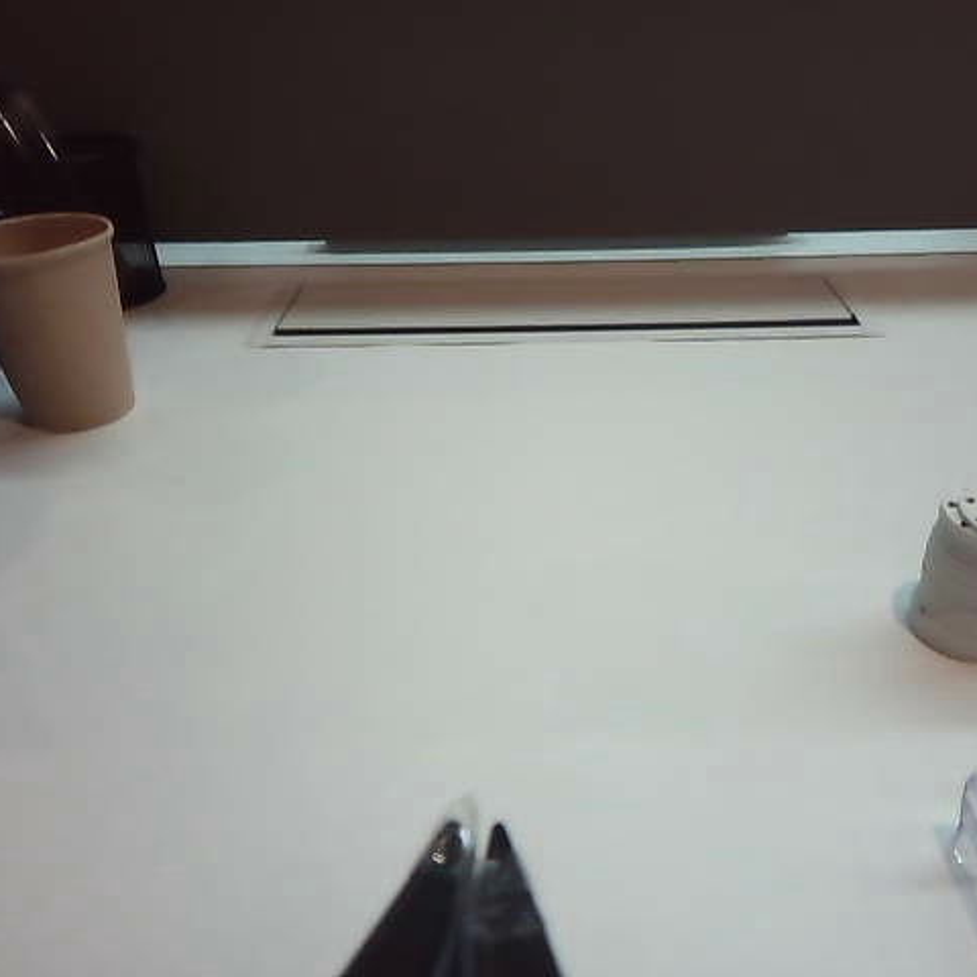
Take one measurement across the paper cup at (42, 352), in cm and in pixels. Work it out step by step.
Real span ≈ 11.3 cm
Endpoints: (24, 217), (53, 433)
Apparent span = √((53 - 24)² + (433 - 217)²) = 218 px
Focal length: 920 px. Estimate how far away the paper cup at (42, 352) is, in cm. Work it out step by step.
Depth = focal length × real span / apparent span = 920 × 11.3 / 218 = 47.7 cm
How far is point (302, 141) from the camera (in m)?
0.643
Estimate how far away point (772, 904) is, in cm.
24.6
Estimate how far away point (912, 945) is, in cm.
23.6
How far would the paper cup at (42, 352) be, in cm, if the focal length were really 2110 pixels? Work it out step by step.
Depth = focal length × real span / apparent span = 2110 × 11.3 / 218 = 109.4 cm
